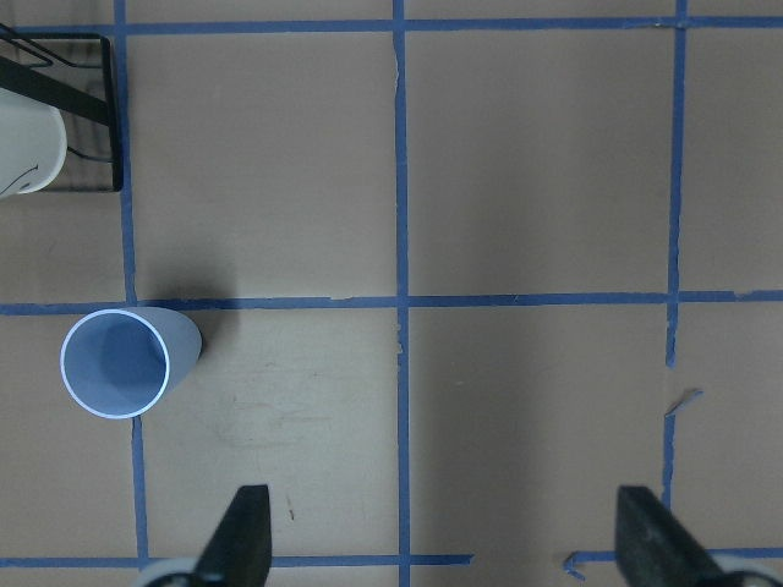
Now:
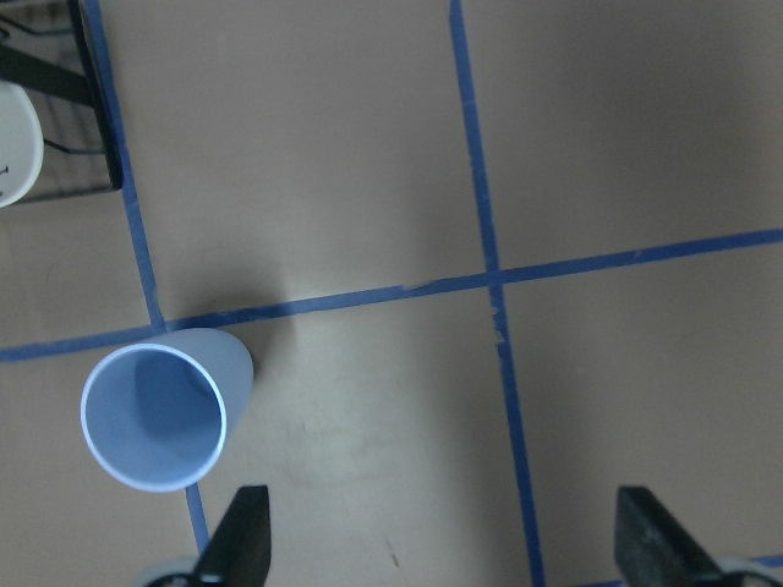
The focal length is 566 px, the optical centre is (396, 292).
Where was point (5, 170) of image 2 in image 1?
[35, 168]
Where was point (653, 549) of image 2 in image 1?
on the gripper
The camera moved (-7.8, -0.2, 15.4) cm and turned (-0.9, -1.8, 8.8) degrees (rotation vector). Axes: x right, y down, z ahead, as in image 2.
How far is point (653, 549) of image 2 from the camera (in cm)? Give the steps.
In image 1: it moves with the camera, so can't triangulate
Depth by eye ≈ 12.4 cm
